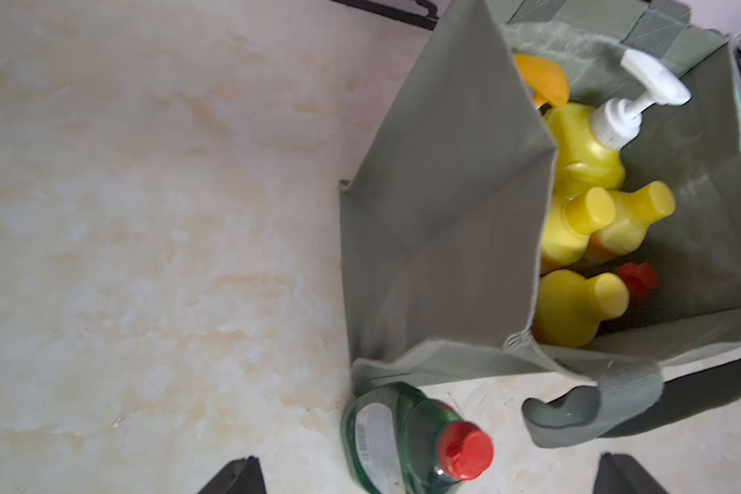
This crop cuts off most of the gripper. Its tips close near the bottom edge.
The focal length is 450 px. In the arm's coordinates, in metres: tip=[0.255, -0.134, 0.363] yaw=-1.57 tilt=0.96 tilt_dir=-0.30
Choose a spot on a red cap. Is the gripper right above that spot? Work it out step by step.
Red cap: pixel (639, 280)
Going straight down, the gripper lands at: (263, 460)
Offset right in the picture ≈ 0.251 m
Offset up in the picture ≈ 0.124 m
Picture right, in the arm's axes = (cos(yaw), sin(yaw)) = (cos(-1.57), sin(-1.57)) = (0.001, -1.000)
Picture up, in the arm's axes = (-sin(yaw), cos(yaw)) = (1.000, 0.001)
Move = offset right · picture right + offset up · picture up = 0.251 · (0.001, -1.000) + 0.124 · (1.000, 0.001) = (0.124, -0.251) m
Goal = tip + move = (0.255, -0.134) + (0.124, -0.251) = (0.379, -0.385) m
Length of the move = √(0.124² + (-0.251)²) = 0.280 m
Lined up (within 0.02 m)? 0.280 ≥ 0.02, so no
